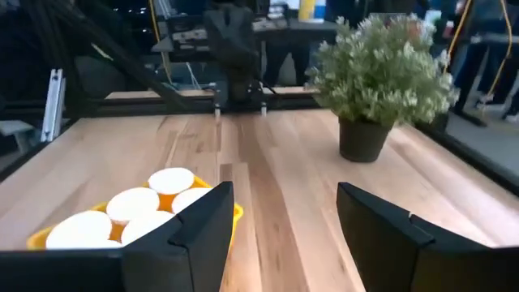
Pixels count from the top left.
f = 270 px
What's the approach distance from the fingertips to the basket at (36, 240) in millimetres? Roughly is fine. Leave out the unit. 82
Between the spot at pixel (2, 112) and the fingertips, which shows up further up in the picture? the spot at pixel (2, 112)
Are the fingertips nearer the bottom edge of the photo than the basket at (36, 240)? no
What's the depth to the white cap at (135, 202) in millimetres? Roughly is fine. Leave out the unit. 246
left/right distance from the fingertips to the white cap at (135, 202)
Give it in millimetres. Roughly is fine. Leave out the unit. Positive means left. 132
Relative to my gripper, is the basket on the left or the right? left
